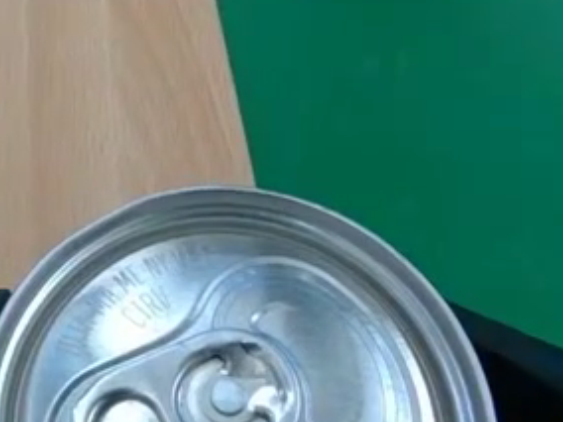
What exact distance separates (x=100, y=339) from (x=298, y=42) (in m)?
0.265

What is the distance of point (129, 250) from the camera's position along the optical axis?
0.081m

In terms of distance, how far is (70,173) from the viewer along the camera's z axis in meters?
0.221

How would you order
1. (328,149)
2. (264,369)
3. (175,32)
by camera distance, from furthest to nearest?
(328,149) > (175,32) > (264,369)

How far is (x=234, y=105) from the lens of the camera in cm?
24.0

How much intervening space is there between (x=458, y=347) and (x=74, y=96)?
0.644 feet

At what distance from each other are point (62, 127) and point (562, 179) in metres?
0.203

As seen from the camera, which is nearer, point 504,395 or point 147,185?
point 504,395

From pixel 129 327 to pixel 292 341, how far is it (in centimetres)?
2.0

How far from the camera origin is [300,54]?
316 mm

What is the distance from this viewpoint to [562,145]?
0.977 feet

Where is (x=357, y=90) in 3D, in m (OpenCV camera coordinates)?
(0.033, -0.056, 0.308)

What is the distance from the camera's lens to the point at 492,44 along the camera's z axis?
1.059 feet

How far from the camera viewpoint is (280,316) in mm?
82

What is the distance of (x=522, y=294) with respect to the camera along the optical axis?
26.5 cm

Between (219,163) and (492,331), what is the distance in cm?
14.6

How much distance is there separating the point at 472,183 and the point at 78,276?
0.234 m

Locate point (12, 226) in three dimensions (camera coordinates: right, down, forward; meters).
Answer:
(-0.093, 0.006, 0.210)

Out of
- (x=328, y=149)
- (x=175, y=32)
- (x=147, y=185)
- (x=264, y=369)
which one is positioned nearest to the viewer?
(x=264, y=369)

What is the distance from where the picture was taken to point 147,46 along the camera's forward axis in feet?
0.825

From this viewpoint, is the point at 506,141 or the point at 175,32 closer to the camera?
the point at 175,32

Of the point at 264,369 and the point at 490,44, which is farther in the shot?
the point at 490,44

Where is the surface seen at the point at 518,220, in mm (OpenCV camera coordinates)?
(92, 4, 280)
